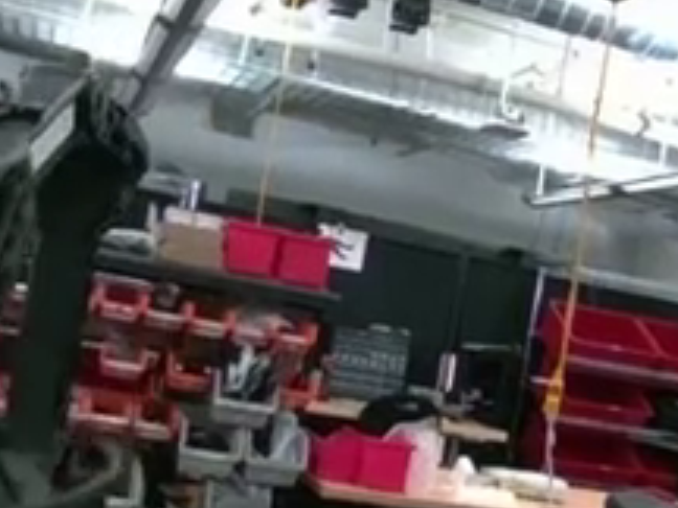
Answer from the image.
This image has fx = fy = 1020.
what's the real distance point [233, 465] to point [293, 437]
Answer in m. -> 0.15
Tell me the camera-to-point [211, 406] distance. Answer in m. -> 2.30
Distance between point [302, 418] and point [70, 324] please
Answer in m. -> 1.90
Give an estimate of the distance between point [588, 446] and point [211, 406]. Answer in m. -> 1.87
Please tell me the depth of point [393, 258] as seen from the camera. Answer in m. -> 4.50
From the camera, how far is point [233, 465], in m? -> 2.30
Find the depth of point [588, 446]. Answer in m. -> 3.69
